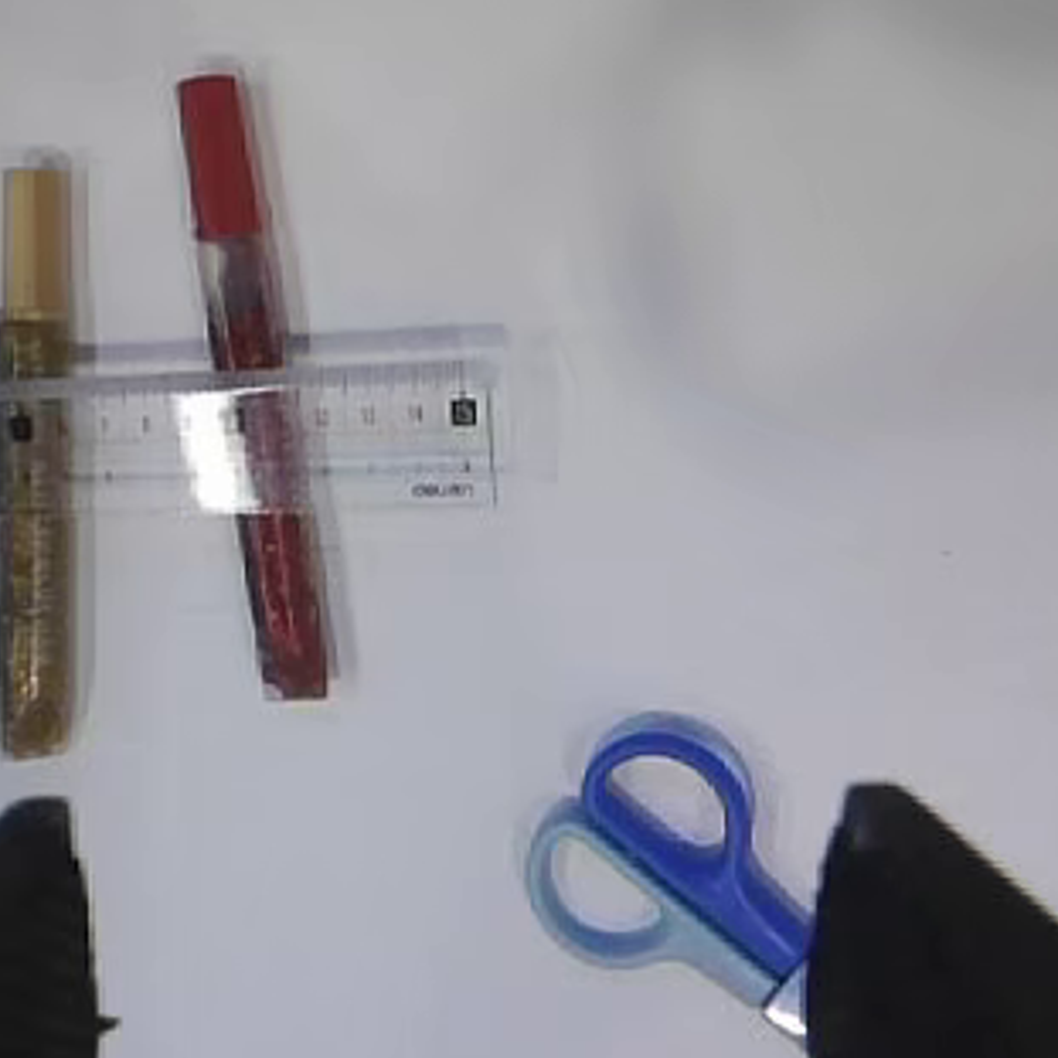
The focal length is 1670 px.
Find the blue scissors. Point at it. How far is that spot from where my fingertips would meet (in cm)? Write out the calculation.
Where the fingertips would meet: at (439, 837), depth ≈ 12.1 cm
Blue scissors: at (726, 923), depth ≈ 33.0 cm
Forward = object depth - fingertip depth = 33.0 - 12.1 = 20.9 cm
Right of the fingertips ≈ 5.5 cm
Down from the fingertips ≈ 6.1 cm
Straight-line distance = √(forward² + right² + down²) = √(20.9² + 5.5² + 6.1²) = 22.5 cm
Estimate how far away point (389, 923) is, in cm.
36.0
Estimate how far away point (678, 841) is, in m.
0.336
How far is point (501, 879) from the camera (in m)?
0.351
